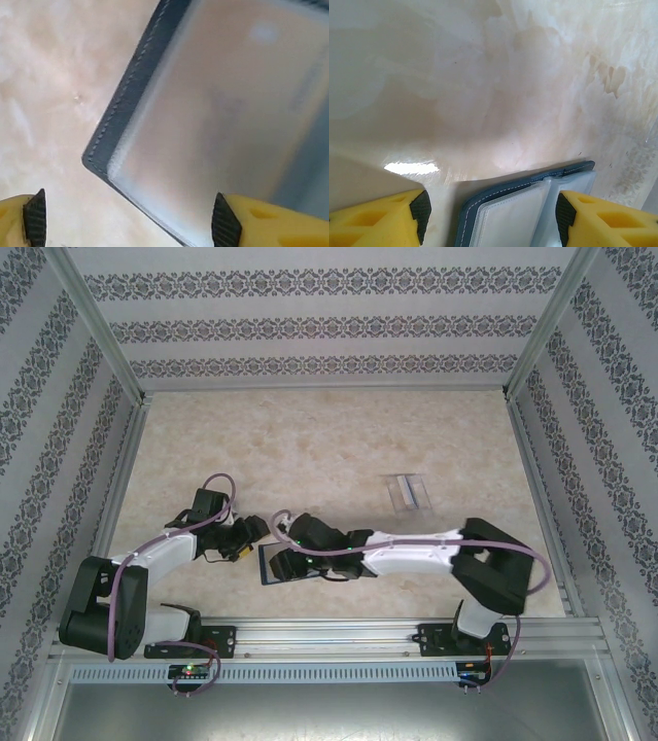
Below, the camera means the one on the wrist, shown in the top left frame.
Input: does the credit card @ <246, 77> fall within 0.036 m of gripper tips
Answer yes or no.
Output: No.
